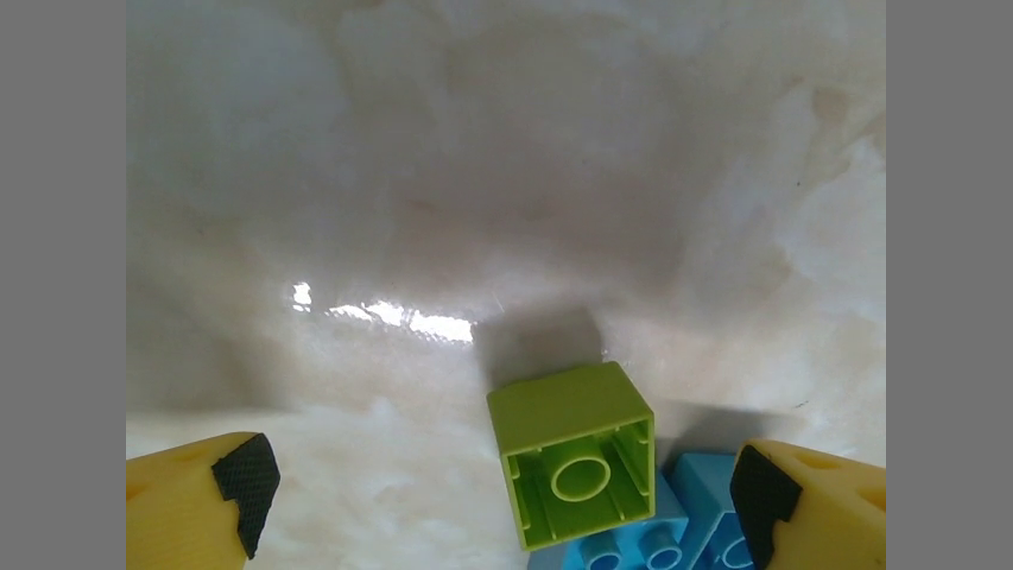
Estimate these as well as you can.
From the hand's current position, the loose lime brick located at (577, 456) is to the right.
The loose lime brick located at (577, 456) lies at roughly 9.9 cm from the camera.
